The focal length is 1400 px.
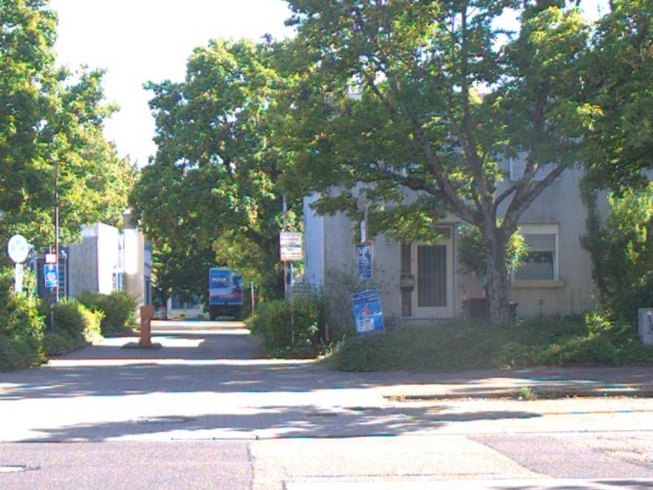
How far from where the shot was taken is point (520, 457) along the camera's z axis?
13.5 metres

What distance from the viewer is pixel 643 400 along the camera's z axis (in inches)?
808

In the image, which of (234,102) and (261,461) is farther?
(234,102)

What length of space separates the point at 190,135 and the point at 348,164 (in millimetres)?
26586

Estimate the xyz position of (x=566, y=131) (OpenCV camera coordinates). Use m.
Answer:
(4.30, -1.94, 25.37)

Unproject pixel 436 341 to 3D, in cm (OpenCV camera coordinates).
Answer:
(209, 176, 2679)

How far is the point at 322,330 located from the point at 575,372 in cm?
1278

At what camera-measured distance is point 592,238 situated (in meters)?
37.9

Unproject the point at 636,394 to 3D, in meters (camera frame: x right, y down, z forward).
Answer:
(4.74, 2.19, 21.48)

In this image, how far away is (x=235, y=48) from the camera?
198ft

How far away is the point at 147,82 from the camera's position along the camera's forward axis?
201 ft

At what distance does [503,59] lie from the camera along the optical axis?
2892cm

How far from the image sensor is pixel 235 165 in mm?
57401

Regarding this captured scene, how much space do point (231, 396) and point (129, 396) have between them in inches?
61.8

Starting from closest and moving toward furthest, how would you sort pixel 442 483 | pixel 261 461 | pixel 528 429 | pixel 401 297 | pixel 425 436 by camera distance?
pixel 442 483, pixel 261 461, pixel 425 436, pixel 528 429, pixel 401 297

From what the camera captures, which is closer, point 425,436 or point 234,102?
point 425,436

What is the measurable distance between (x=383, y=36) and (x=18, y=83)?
290 inches

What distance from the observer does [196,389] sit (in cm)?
2243

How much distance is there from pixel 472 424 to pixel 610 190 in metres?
21.4

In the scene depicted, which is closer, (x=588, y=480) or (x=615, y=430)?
(x=588, y=480)

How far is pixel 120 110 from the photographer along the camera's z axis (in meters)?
46.5

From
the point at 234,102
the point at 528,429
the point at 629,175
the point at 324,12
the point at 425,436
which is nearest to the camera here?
the point at 425,436

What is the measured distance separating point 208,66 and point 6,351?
1321 inches
